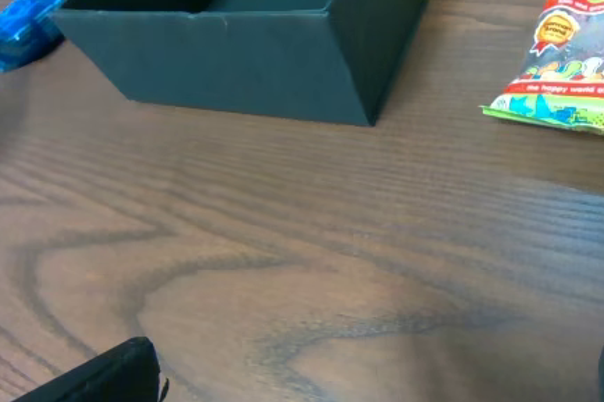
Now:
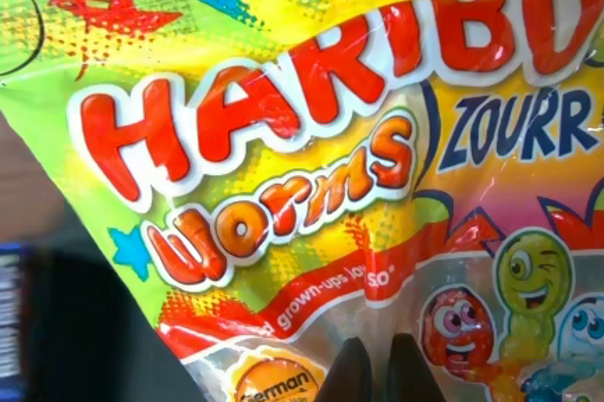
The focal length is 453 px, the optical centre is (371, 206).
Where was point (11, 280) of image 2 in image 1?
out of view
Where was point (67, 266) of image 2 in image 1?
out of view
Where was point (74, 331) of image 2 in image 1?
out of view
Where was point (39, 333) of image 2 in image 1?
out of view
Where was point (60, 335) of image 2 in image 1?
out of view
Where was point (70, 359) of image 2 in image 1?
out of view
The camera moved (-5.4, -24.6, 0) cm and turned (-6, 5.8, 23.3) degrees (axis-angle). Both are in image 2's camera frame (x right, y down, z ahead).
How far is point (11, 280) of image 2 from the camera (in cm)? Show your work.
Match in image 1: out of view, so can't triangulate
Depth by eye: about 38.3 cm
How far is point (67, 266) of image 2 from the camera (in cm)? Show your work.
Match in image 1: out of view, so can't triangulate
Depth by eye: about 30.7 cm
